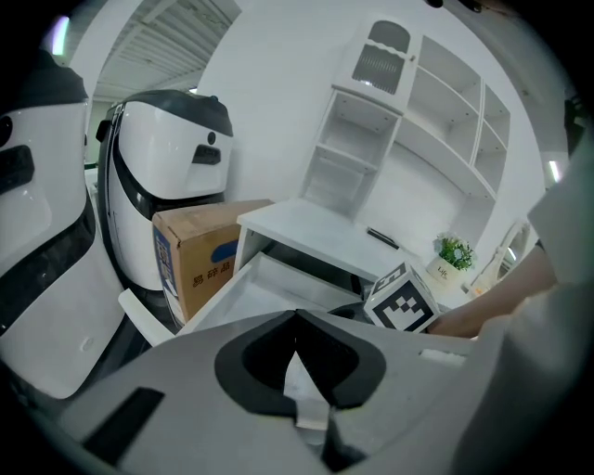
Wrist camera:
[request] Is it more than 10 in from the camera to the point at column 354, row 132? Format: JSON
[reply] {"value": true}
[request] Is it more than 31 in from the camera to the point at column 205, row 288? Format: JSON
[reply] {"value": false}
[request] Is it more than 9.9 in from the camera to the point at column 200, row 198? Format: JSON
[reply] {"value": true}
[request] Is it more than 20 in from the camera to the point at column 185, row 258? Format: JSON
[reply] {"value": false}
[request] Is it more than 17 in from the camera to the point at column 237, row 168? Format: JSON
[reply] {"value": true}
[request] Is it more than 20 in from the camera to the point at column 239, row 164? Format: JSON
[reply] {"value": true}
